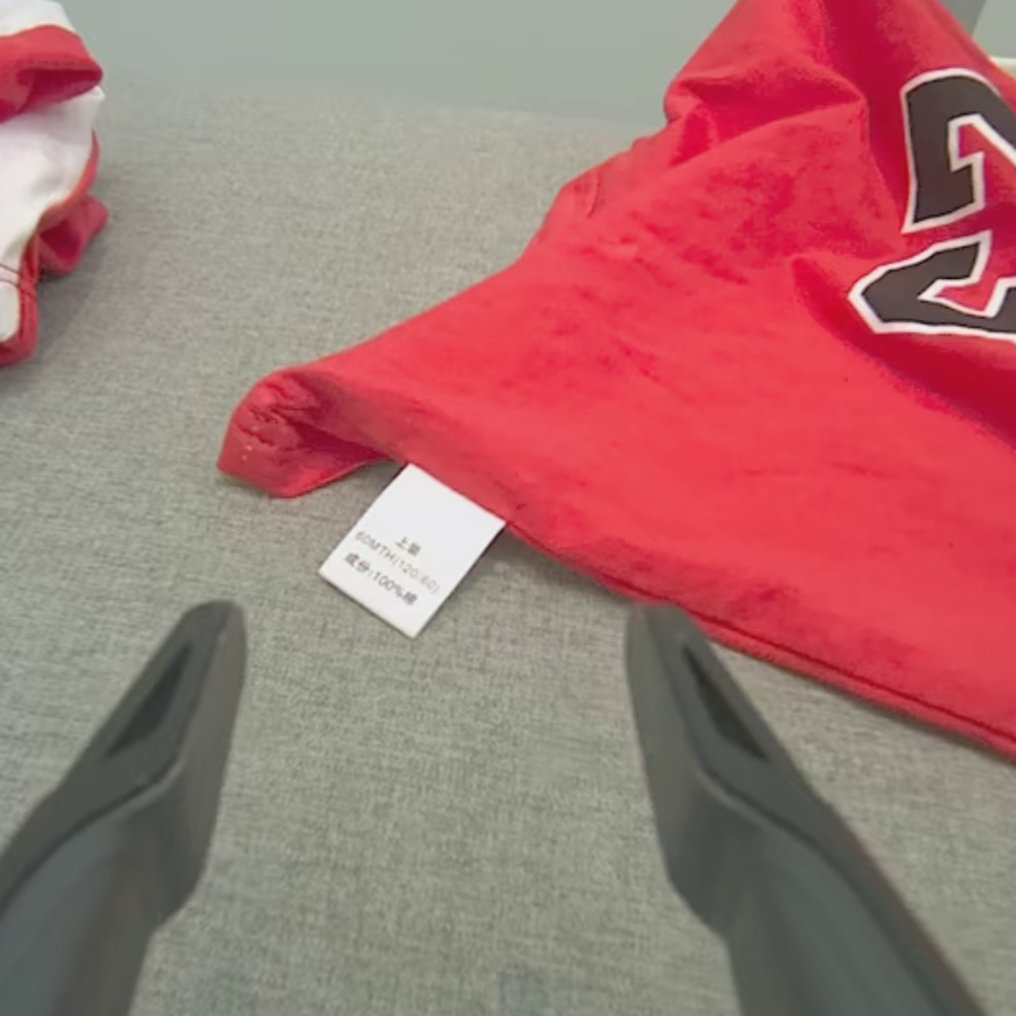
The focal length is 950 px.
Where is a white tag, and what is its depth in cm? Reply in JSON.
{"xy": [409, 548], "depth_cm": 20.2}
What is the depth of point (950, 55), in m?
0.262
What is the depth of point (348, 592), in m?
0.198
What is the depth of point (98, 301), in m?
0.271
